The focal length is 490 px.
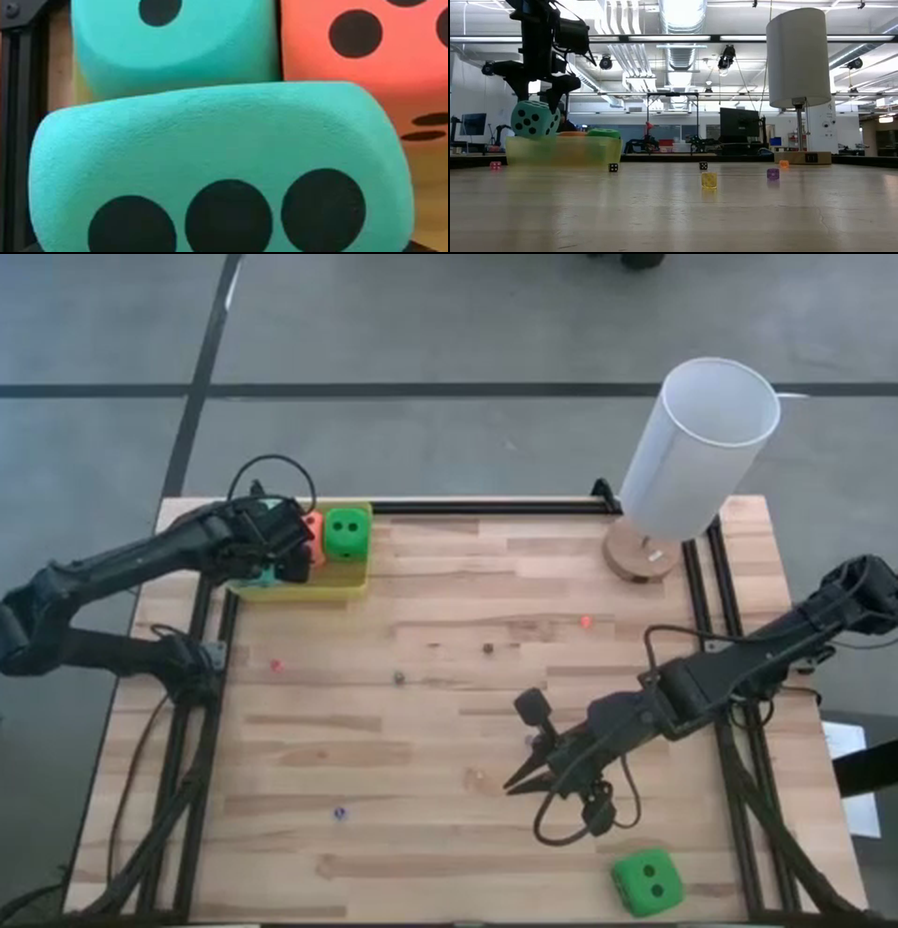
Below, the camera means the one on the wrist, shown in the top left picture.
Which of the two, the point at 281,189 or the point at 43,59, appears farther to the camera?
the point at 43,59

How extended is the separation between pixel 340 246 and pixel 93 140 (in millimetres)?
52

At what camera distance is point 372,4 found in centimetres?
16.8

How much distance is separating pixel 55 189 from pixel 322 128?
52mm

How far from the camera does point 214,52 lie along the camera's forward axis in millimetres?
175

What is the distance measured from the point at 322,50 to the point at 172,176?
92 mm

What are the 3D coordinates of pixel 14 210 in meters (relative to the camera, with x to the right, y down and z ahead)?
(-0.109, 0.044, 0.246)

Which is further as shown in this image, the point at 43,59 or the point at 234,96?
the point at 43,59

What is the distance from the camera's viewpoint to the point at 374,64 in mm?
163

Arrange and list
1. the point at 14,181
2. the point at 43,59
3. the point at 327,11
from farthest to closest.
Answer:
the point at 43,59
the point at 14,181
the point at 327,11

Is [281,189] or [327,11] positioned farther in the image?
[327,11]

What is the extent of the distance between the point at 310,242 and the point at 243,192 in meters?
0.016

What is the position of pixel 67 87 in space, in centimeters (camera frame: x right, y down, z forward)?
(-8.9, -2.2, 27.5)

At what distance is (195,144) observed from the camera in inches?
3.68

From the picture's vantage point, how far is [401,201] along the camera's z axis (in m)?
0.097

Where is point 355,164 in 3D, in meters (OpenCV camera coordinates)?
(0.025, 0.008, 0.096)

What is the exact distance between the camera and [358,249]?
0.095m

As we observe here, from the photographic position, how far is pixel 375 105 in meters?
0.102

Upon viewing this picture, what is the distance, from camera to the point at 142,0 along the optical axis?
185 millimetres

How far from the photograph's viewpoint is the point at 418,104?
165mm

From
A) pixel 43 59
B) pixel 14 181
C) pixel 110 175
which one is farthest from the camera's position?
pixel 43 59

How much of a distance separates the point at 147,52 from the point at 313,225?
0.348 feet

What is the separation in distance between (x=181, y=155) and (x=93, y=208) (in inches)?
0.77
